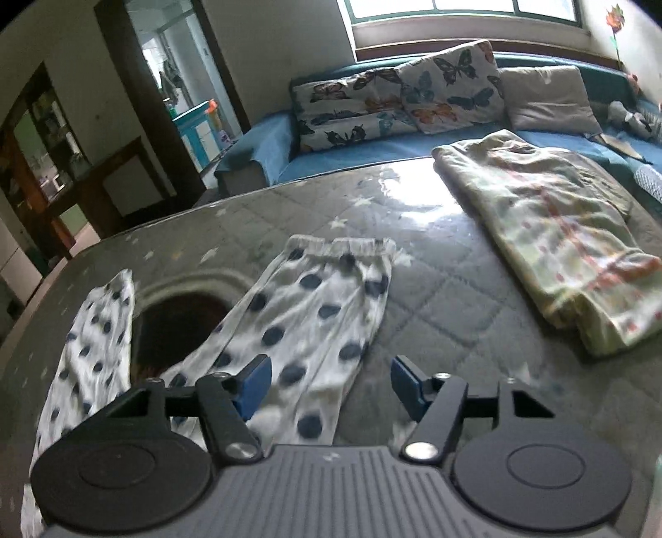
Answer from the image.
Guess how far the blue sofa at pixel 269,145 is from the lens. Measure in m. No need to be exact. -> 1.24 m.
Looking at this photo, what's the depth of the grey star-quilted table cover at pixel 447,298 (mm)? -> 234 mm.
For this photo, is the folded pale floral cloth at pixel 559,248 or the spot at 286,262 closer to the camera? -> The folded pale floral cloth at pixel 559,248.
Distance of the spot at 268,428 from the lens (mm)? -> 198 mm.
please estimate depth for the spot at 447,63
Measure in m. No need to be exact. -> 1.19 m.
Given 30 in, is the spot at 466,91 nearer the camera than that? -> No.
